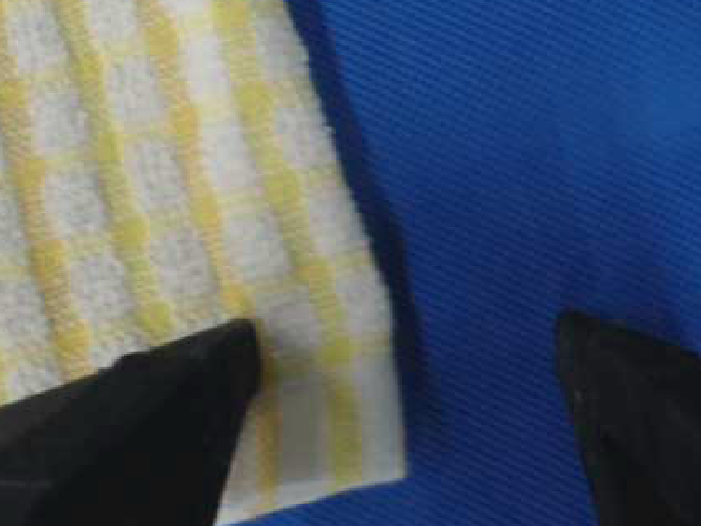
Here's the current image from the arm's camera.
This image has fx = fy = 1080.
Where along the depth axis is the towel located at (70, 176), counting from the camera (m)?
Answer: 0.151m
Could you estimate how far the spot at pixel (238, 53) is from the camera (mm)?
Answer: 150mm
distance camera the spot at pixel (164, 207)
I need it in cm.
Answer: 15.0cm
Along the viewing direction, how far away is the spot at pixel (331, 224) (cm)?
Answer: 14.9cm
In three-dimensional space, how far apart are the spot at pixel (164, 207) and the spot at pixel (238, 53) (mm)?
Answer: 24mm
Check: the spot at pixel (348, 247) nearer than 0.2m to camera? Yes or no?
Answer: Yes
